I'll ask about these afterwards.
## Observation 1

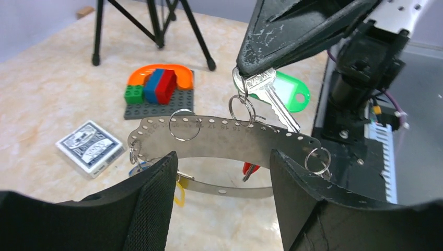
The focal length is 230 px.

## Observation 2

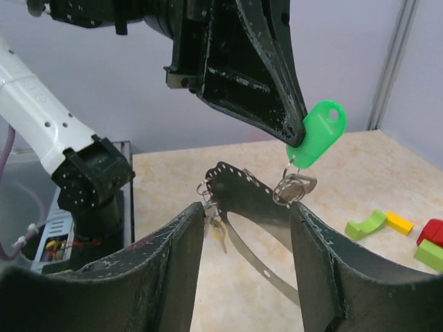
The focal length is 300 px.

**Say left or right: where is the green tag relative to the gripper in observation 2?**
right

